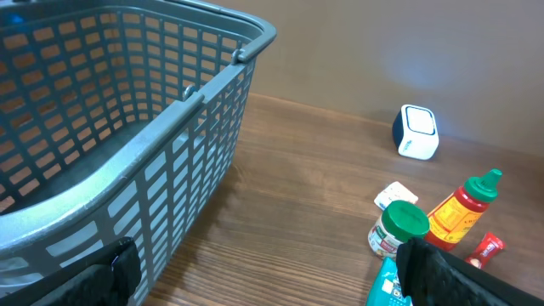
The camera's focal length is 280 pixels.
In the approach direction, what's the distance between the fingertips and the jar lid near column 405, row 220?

260 millimetres from the fingertips.

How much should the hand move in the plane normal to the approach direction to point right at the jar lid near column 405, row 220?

You'd move 201 millimetres right and 202 millimetres down.

